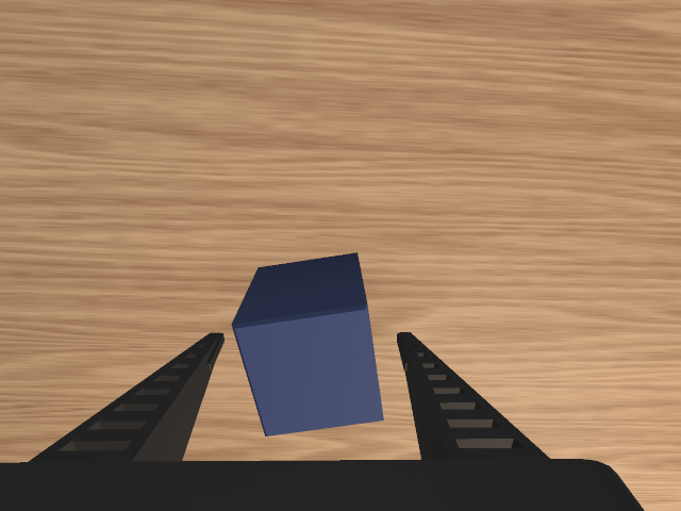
[request] What's the camera depth reading for point column 306, row 456 in cm? Use a full sentence.
[reply] The range from the camera to point column 306, row 456 is 23.5 cm.
[request] I'm trying to tell which is farther from the camera, the block at pixel column 309, row 346 or point column 159, row 148. Use a full sentence.
[reply] Depth comparison of the block at pixel column 309, row 346 and point column 159, row 148: the farther is point column 159, row 148.
[request] If I'm looking through this camera, how far away is point column 528, row 364 in cm? Tell me briefly.
[reply] The depth of point column 528, row 364 is 21.3 cm.
[request] which is deeper point column 615, row 404 or point column 312, row 161
Use a full sentence.
[reply] In terms of distance to the camera, between point column 615, row 404 and point column 312, row 161 the larger belongs to point column 615, row 404.
[request] How far into the scene is point column 186, row 133, counting from the camera in cm? Use a full sentence.
[reply] Point column 186, row 133 appears at a camera distance of 16.3 cm.
